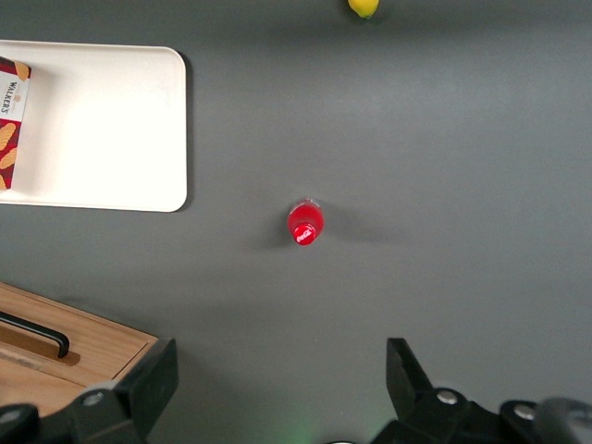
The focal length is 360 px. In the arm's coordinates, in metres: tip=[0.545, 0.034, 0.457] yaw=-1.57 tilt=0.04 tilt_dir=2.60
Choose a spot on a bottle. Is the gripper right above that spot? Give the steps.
Bottle: pixel (305, 223)
Where the gripper would land: (299, 222)
Gap right in the picture ≈ 0.009 m
Gap up in the picture ≈ -0.001 m
Picture right, in the arm's axes = (cos(yaw), sin(yaw)) = (cos(-1.57), sin(-1.57)) = (0.001, -1.000)
Picture up, in the arm's axes = (-sin(yaw), cos(yaw)) = (1.000, 0.001)
Move = gap right × picture right + gap up × picture up = 0.009 × (0.001, -1.000) + (-0.001) × (1.000, 0.001) = (-0.001, -0.009) m
Target = tip + move = (0.545, 0.034) + (-0.001, -0.009) = (0.544, 0.025) m
Length of the move = √((-0.001)² + (-0.009)²) = 0.009 m
Lined up (within 0.02 m)? 0.009 < 0.02, so yes
